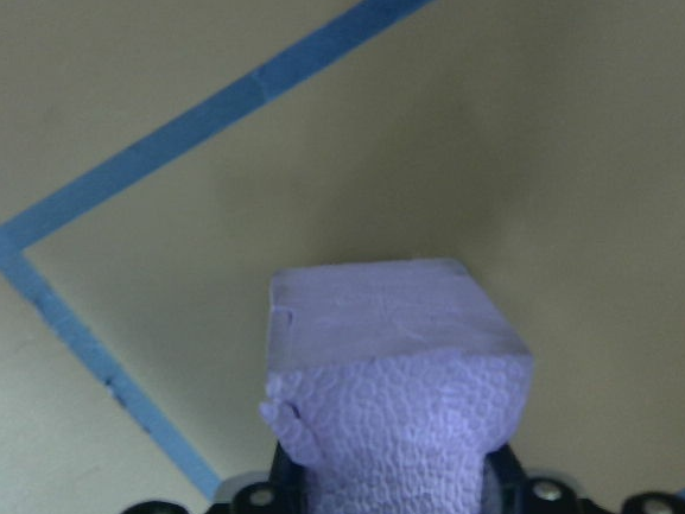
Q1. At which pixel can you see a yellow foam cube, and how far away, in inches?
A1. not visible

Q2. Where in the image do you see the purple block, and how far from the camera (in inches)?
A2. [393, 406], 4.7 inches

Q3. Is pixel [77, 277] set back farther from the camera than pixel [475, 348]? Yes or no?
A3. yes

